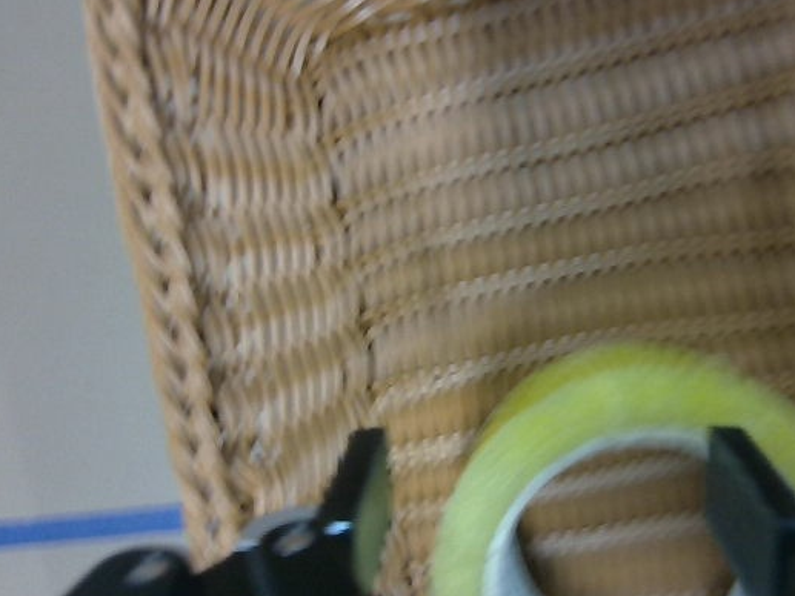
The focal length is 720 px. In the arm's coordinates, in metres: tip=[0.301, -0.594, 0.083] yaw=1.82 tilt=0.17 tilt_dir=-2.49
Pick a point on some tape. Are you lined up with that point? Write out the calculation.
Tape: at (608, 398)
Spot straight below the gripper: (549, 454)
Offset right in the picture ≈ 0.014 m
Offset up in the picture ≈ 0.013 m
Picture right, in the arm's axes = (cos(yaw), sin(yaw)) = (cos(1.82), sin(1.82)) = (-0.247, 0.969)
Picture up, in the arm's axes = (-sin(yaw), cos(yaw)) = (-0.969, -0.247)
Move = offset right × picture right + offset up × picture up = 0.014 × (-0.247, 0.969) + 0.013 × (-0.969, -0.247) = (-0.016, 0.010) m
New position = tip + move = (0.301, -0.594) + (-0.016, 0.010) = (0.285, -0.584) m
Length of the move = √((-0.016)² + 0.010²) = 0.019 m
Lined up (within 0.02 m)? 0.019 < 0.02, so yes
